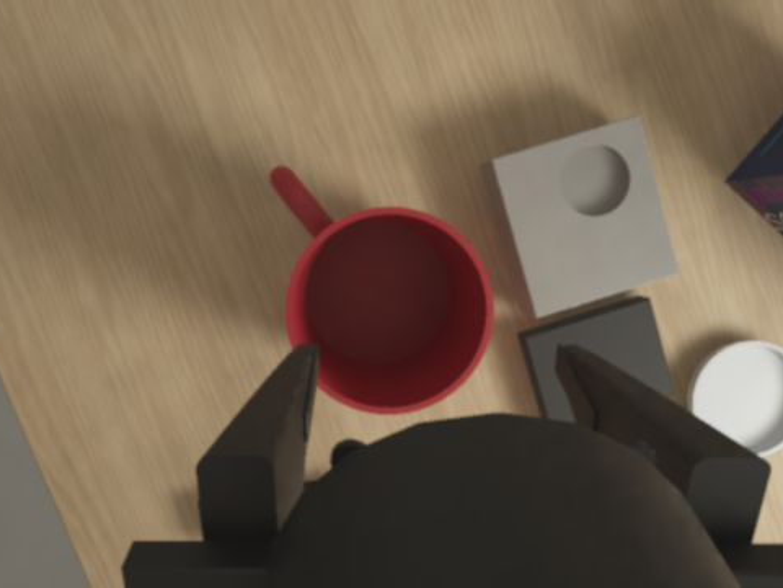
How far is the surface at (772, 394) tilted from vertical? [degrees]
90
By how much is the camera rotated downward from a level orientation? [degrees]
83
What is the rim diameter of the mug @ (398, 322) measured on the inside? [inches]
2.7
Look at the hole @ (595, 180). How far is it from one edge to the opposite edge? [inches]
1.2
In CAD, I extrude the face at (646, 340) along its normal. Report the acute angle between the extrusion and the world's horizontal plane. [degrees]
90
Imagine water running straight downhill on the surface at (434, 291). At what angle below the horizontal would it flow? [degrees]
0
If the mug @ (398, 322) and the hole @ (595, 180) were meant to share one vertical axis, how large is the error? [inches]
4.2
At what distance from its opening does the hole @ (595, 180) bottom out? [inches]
0.2
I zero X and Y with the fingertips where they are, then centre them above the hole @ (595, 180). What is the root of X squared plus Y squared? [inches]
4.0
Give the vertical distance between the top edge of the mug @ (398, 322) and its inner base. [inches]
3.0
